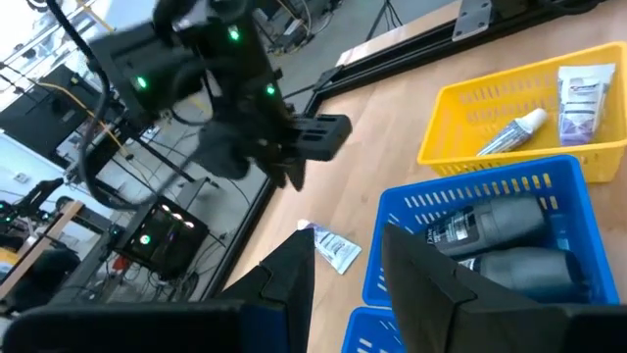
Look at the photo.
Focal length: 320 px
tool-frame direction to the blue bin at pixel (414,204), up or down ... Down.
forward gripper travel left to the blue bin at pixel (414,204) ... 17.7 cm.
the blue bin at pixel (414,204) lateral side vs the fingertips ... Right.
